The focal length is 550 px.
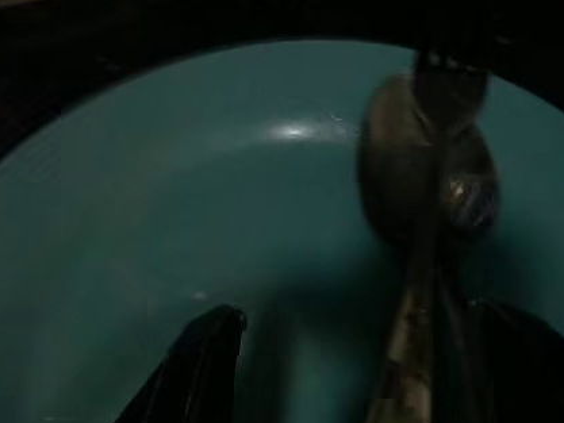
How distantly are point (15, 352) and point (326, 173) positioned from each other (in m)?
0.097

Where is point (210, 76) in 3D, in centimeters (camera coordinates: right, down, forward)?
(-2.3, -4.3, 18.1)

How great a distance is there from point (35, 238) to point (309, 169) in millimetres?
81

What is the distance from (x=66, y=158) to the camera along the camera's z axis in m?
0.172

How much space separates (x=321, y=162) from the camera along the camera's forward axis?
0.554 ft

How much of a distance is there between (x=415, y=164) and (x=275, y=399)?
74 millimetres

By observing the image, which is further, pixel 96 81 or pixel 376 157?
pixel 96 81

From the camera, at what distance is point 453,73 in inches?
6.59

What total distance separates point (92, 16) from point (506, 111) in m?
0.182

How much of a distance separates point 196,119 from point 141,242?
0.140ft

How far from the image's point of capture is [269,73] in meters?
0.179

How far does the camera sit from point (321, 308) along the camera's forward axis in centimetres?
14.4

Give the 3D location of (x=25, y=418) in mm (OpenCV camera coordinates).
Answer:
(-62, 50, 136)

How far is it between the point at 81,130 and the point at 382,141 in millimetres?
92

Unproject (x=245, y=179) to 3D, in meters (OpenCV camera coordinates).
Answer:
(-0.011, -0.010, 0.170)

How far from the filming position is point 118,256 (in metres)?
0.162

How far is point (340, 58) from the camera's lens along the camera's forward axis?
177mm

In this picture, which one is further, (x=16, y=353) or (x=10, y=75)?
(x=10, y=75)

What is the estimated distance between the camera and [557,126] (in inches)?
6.16

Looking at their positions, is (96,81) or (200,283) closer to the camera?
(200,283)

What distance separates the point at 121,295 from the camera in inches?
6.11
